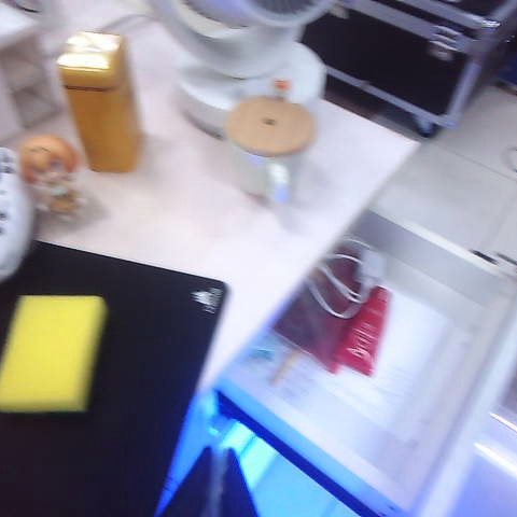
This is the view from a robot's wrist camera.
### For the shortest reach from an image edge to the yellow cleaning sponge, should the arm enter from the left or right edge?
left

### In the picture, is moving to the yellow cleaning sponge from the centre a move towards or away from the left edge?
towards

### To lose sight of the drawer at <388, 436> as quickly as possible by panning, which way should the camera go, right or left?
left

